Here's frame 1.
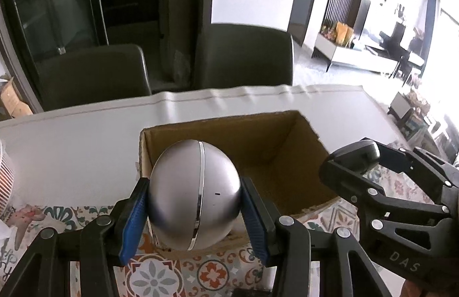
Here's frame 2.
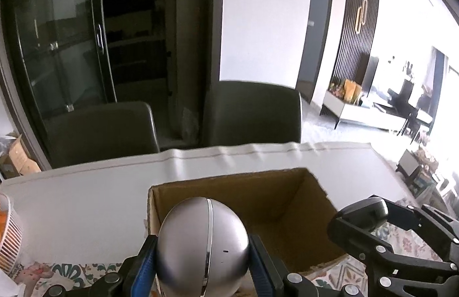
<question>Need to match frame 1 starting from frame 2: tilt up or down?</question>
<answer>down</answer>
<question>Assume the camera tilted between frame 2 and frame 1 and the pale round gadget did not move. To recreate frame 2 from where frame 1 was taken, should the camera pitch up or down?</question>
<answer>up</answer>
